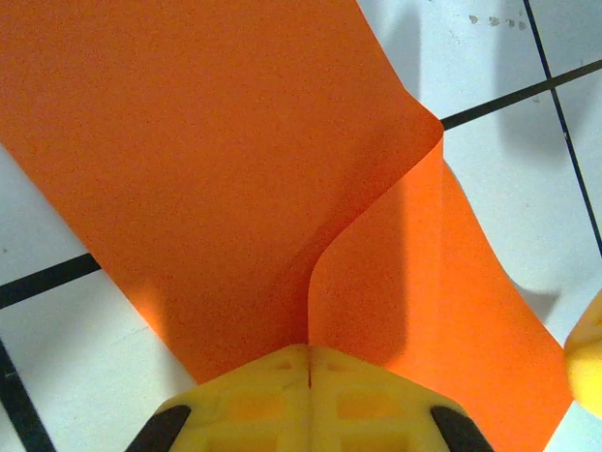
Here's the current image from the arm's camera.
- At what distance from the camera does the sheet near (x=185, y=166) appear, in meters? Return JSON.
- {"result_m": 0.086}
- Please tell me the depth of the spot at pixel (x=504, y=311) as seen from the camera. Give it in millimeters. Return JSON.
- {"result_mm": 131}
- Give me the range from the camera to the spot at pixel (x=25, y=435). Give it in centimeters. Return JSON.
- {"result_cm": 6.9}
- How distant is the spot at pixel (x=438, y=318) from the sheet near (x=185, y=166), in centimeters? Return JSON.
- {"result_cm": 8.5}
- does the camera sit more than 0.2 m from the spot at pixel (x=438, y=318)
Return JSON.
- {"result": false}
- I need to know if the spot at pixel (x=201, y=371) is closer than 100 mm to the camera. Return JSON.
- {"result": true}
